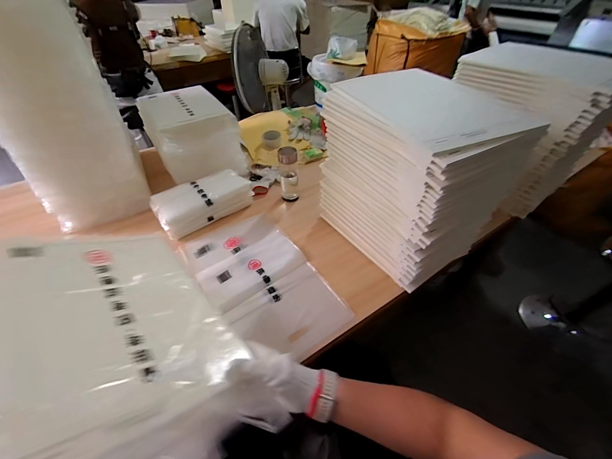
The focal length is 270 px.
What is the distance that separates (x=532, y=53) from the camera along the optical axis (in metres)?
0.813

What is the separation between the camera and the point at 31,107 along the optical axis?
67.6 centimetres

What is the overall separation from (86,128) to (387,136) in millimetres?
811

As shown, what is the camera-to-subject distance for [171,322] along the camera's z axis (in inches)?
16.23

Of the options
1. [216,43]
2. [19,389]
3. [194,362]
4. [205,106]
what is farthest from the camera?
[216,43]

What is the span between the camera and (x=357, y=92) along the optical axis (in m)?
0.821

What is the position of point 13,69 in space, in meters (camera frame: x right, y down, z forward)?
(-0.674, -0.368, 0.621)

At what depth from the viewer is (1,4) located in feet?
1.822

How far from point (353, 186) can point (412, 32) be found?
5.916ft

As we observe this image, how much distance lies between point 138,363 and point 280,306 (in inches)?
15.01

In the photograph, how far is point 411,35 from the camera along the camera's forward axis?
1846 mm

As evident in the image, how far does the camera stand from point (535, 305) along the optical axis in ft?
4.379

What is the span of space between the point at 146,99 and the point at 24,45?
48.9cm

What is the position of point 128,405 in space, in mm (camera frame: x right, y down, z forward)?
(-188, 187, 286)

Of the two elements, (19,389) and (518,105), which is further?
(518,105)

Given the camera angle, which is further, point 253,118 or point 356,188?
point 253,118

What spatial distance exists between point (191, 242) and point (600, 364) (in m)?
1.757

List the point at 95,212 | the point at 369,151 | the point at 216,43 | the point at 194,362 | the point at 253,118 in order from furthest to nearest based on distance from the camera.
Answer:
1. the point at 216,43
2. the point at 253,118
3. the point at 95,212
4. the point at 369,151
5. the point at 194,362

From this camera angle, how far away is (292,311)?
68.0cm

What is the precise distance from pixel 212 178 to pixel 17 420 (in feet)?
2.595

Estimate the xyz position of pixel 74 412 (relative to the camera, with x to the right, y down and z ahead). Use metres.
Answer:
(-0.221, 0.176, 0.258)

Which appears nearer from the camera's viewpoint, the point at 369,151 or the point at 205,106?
the point at 369,151

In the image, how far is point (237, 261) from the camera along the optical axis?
30.97 inches
